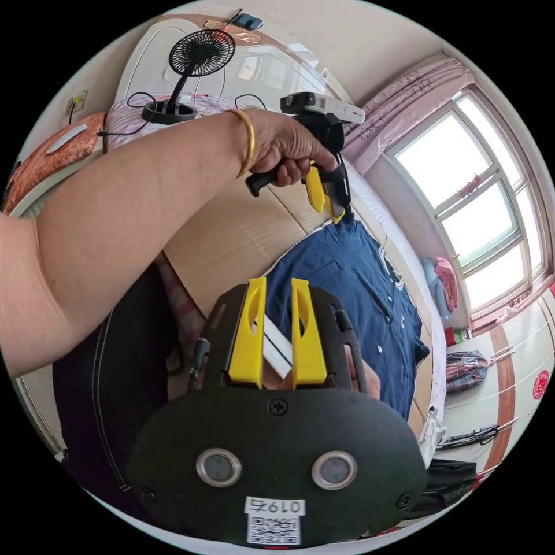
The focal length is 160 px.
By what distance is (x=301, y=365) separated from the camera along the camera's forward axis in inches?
2.52

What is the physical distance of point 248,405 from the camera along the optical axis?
44 mm

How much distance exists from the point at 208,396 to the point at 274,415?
0.92 inches

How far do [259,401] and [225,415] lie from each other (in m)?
0.012

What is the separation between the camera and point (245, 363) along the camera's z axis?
0.064 m

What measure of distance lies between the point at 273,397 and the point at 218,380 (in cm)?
2.4

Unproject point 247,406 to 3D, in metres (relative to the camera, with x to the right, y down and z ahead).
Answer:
(-0.010, 0.041, 0.044)

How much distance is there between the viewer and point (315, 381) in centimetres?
5.9

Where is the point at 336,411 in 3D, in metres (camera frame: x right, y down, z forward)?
(0.019, 0.043, 0.041)

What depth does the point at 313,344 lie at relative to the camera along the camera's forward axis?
73 millimetres

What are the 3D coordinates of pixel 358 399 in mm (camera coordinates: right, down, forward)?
(27, 41, 44)

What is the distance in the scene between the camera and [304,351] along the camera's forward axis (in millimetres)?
70

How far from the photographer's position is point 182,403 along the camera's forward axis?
1.64 inches

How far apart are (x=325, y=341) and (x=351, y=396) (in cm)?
3.1

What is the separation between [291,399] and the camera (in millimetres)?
46

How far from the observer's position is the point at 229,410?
4.2cm
